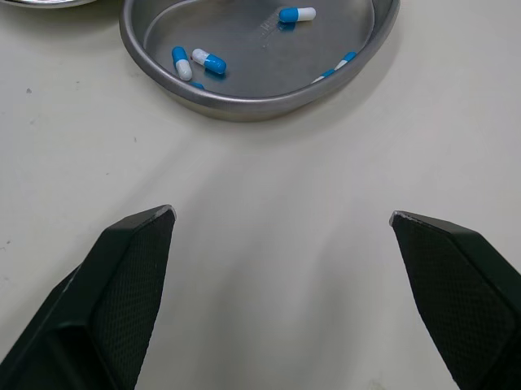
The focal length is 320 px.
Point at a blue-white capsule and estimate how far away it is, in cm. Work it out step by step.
Position in the image: (210, 61)
Opposite edges: (192, 53), (226, 69)
Apparent size = √((226 − 192)² + (69 − 53)²) = 38 px
True size ≈ 2.0 cm
Depth = focal length × true size / apparent size = 320 × 2.0 / 38 = 16.8 cm
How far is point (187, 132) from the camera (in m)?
0.157
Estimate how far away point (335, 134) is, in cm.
16.6
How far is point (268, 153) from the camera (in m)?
0.158
